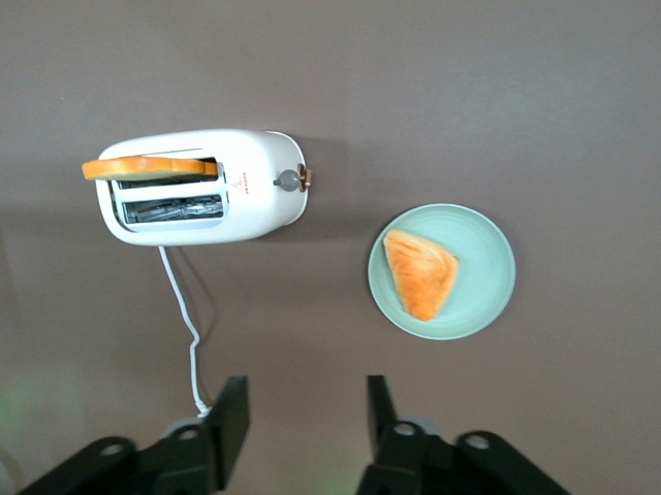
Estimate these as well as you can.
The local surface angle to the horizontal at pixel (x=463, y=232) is 3°.
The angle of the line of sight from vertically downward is 17°.
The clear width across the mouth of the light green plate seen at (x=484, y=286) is 18.3 cm.
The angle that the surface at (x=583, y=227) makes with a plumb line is 90°.
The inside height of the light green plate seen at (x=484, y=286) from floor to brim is 1.1 cm.
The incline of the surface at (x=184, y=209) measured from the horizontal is 3°.
